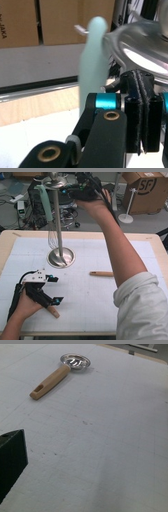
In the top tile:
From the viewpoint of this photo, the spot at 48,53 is 73.2 inches away.
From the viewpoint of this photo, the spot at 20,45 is 74.7 inches away.
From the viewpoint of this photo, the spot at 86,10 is 71.7 inches away.
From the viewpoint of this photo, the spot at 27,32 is 72.4 inches away.
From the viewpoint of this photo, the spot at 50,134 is 20.1 inches away.
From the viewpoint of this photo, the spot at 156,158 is 18.4 inches away.
